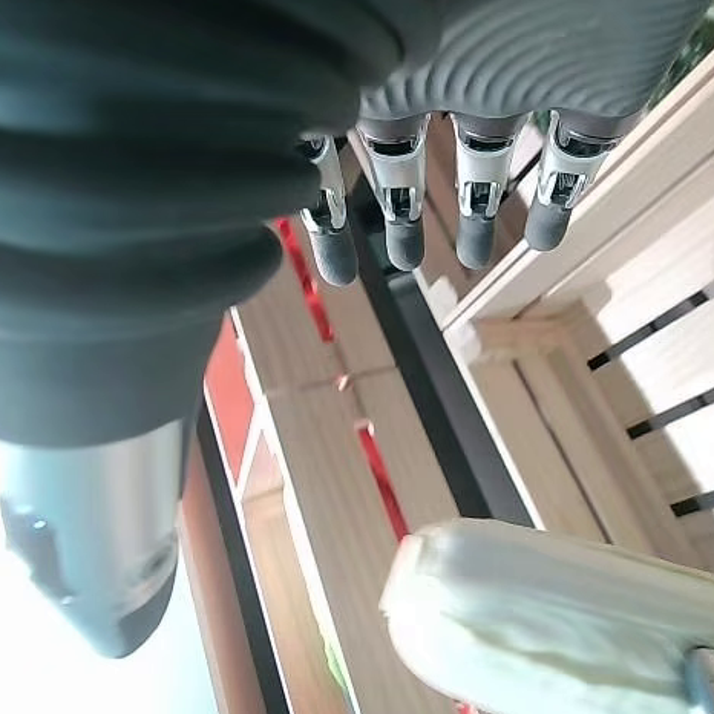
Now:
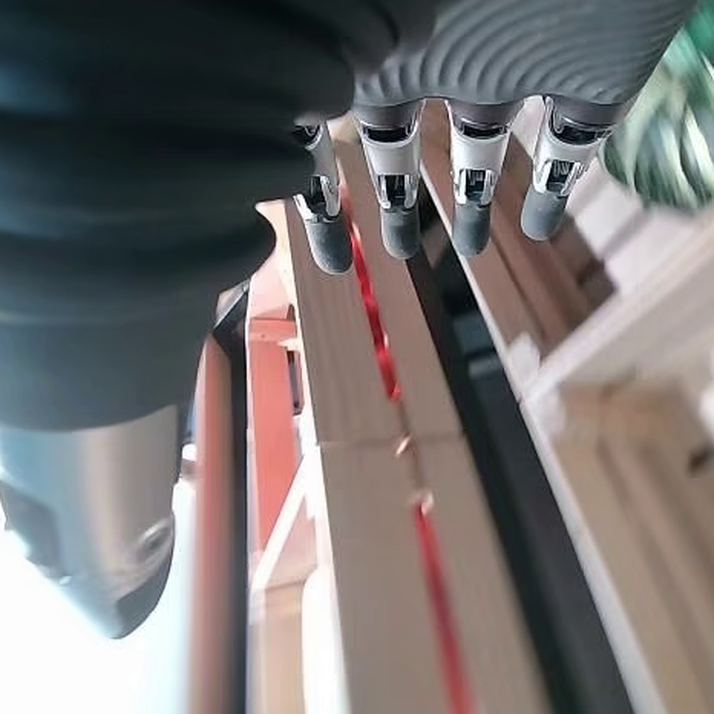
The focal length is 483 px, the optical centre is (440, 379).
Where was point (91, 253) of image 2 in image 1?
on the gripper
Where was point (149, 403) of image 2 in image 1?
on the gripper
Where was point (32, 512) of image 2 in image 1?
on the gripper
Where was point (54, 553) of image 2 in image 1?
on the gripper
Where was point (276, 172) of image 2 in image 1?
on the gripper
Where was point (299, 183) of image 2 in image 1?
on the gripper
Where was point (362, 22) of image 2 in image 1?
on the gripper
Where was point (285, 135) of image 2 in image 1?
on the gripper
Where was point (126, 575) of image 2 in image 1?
on the gripper
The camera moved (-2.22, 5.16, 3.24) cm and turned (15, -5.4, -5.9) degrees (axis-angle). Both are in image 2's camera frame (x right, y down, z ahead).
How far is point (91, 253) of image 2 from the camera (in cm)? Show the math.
Match in image 1: it moves with the camera, so can't triangulate
Estimated depth ≈ 5.0 cm
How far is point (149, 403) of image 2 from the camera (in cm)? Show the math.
Match in image 1: it moves with the camera, so can't triangulate
Estimated depth ≈ 6.6 cm
